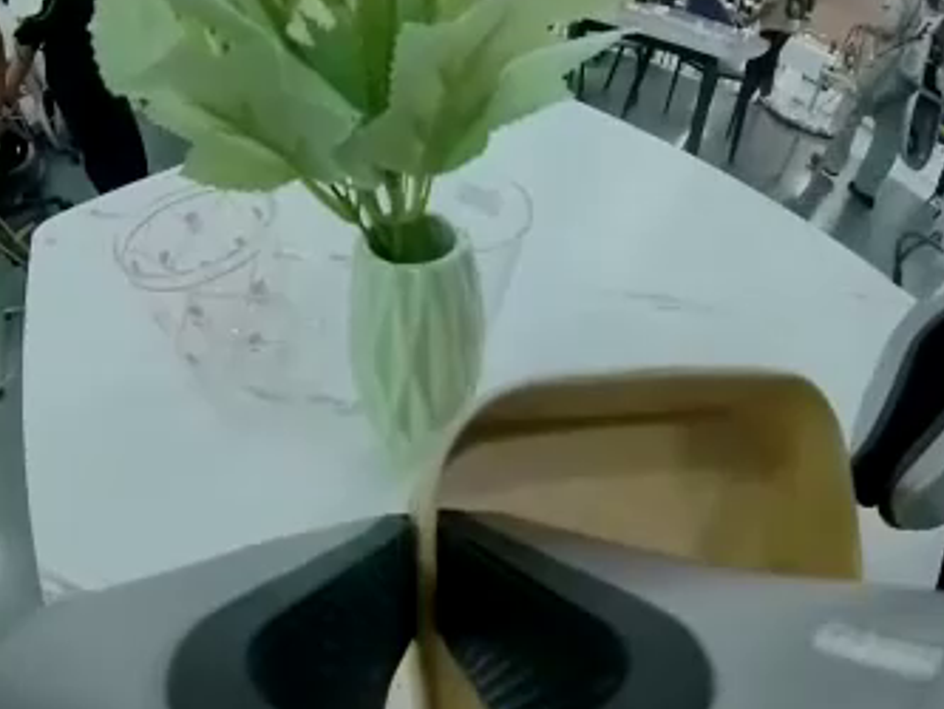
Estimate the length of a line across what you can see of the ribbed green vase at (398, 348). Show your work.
Actual size ~ 4.7 cm
Endpoints: (350, 348), (483, 348)
Apparent size = 483 - 350 = 133 px
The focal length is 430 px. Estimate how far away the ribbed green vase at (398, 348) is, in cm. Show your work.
Distance = focal length * actual size / apparent size = 430 * 4.7 / 133 = 15.2 cm
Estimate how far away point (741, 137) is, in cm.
243.8
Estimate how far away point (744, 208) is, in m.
0.376
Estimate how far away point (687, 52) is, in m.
1.133
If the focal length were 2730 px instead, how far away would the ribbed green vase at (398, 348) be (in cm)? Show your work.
Distance = focal length * actual size / apparent size = 2730 * 4.7 / 133 = 96.5 cm
